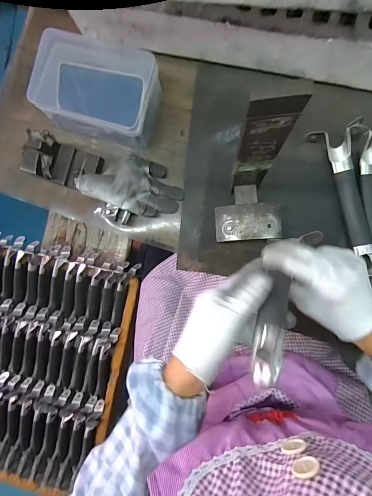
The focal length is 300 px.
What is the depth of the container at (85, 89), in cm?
46.3
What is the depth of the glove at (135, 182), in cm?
45.3
